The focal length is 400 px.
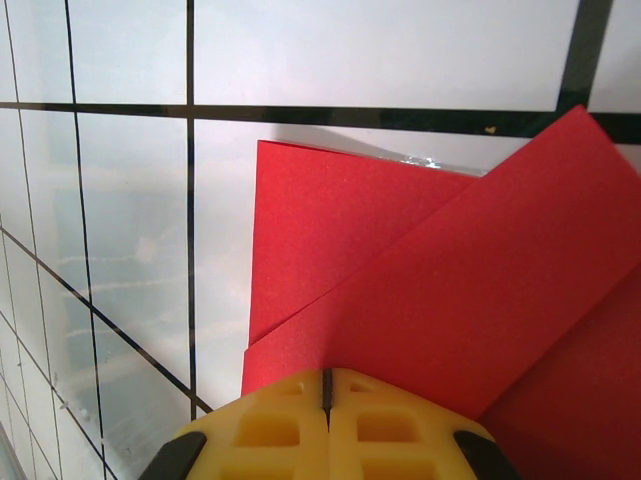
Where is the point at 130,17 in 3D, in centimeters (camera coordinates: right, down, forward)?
(-6.5, -7.8, 13.5)

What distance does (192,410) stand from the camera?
0.147 meters

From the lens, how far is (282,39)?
0.294ft

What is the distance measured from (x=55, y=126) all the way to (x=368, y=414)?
0.218 metres

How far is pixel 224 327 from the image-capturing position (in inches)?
4.87

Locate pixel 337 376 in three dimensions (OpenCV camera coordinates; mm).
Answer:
(4, 28, 83)

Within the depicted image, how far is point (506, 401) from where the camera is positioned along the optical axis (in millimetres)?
67

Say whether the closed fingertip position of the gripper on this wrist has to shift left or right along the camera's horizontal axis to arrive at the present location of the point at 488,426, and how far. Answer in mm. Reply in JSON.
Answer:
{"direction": "right", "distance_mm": 28}

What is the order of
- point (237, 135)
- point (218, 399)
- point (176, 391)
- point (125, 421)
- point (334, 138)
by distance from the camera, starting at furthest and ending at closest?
point (125, 421)
point (176, 391)
point (218, 399)
point (237, 135)
point (334, 138)

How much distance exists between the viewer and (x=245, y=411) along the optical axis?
0.070 meters

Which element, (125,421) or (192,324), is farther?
(125,421)

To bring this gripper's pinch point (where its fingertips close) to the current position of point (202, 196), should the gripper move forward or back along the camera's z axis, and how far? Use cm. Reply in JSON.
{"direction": "forward", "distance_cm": 2.8}

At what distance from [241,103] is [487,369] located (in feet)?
0.274

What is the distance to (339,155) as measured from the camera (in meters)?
0.081

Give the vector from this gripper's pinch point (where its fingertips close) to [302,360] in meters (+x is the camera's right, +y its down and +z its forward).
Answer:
(-0.006, -0.006, 0.003)

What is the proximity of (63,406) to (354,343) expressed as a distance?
0.954ft

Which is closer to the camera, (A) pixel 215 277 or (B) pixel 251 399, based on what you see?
(B) pixel 251 399

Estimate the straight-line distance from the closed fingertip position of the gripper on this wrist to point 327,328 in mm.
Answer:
16

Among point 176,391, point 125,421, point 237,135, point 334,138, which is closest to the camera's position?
point 334,138

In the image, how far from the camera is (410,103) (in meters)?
0.071

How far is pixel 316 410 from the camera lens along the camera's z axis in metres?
0.070

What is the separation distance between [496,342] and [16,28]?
0.951ft

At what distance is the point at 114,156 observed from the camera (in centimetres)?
15.9

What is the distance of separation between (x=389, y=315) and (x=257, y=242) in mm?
41

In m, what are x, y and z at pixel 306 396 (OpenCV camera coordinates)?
(-0.002, 0.029, 0.075)

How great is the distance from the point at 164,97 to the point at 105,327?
0.416 feet

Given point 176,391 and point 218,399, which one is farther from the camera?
point 176,391
